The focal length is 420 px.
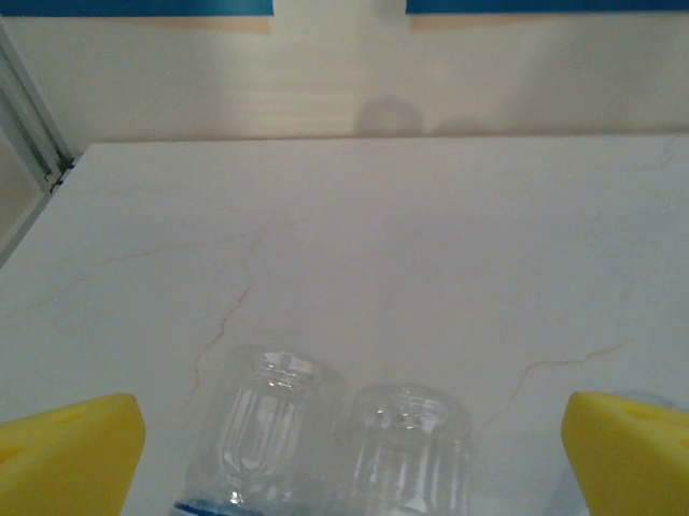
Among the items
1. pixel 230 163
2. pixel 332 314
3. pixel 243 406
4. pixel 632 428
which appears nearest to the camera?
pixel 632 428

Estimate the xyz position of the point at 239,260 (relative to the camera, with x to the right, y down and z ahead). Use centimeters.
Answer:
(-8.7, 0.3, 34.9)

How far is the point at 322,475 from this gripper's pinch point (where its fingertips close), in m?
0.17

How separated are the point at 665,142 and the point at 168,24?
544 mm

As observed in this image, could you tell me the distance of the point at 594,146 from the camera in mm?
469

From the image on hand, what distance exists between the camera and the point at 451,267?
345mm

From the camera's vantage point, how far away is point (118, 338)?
0.974ft

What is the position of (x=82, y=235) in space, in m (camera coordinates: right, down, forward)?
(-0.232, -0.019, 0.371)

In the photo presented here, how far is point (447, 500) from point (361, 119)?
1.241ft

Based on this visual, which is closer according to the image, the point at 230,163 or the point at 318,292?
the point at 318,292

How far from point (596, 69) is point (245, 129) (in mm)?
381

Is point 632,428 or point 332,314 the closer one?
point 632,428

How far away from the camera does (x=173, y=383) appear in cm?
27.3

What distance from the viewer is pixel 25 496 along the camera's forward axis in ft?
0.21

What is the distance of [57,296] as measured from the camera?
32.4 cm

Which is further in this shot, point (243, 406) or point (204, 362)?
point (204, 362)

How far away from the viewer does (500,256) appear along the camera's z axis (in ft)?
1.16

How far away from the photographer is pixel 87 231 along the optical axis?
1.227 feet

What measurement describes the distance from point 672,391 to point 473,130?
32.4cm

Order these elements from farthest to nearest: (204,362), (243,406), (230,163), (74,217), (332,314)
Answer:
(230,163) > (74,217) > (332,314) > (204,362) > (243,406)

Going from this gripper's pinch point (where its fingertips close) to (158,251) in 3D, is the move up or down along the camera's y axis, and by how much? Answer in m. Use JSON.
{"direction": "up", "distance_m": 0.040}

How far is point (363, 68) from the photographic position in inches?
16.98

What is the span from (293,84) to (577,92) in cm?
30.8

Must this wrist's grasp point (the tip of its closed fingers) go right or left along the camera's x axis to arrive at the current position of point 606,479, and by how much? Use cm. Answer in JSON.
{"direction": "right", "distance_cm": 4.8}

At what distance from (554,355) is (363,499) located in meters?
0.16

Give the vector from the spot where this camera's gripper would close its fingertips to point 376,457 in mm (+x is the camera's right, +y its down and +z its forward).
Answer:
(16, 80, 149)

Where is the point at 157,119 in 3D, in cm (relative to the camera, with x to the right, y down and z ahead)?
(-20.7, -15.2, 46.4)
